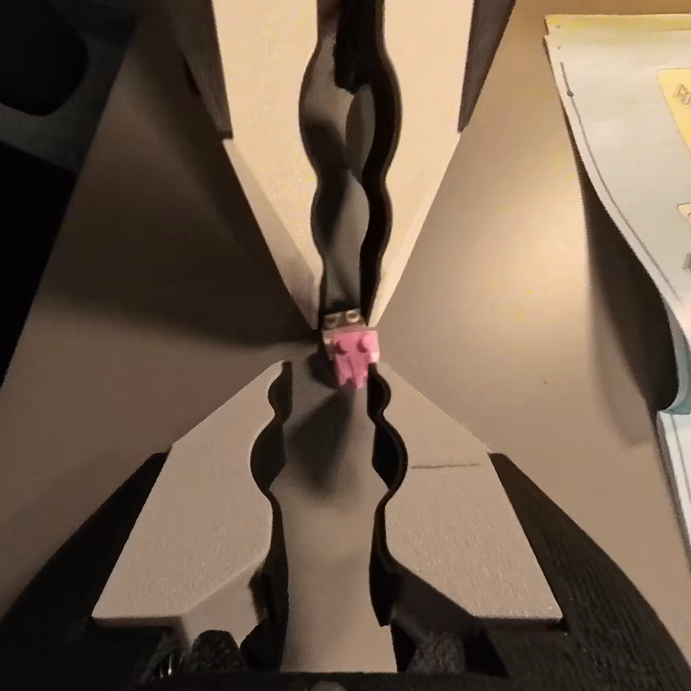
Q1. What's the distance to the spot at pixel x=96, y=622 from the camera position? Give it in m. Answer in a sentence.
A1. Measured from the camera, the spot at pixel x=96, y=622 is 0.057 m away.

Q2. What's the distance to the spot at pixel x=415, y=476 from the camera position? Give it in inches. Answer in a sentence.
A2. From where the picture was taken, the spot at pixel x=415, y=476 is about 3.4 in away.

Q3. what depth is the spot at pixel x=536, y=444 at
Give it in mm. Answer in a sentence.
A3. In camera coordinates, the spot at pixel x=536, y=444 has a depth of 165 mm.

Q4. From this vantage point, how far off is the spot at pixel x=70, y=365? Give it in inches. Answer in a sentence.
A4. The spot at pixel x=70, y=365 appears at a camera distance of 5.7 in.

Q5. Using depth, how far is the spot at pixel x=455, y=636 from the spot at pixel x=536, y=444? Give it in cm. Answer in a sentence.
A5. Between the spot at pixel x=455, y=636 and the spot at pixel x=536, y=444, the distance is 12.0 cm.

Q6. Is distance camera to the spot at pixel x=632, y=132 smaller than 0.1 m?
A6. No

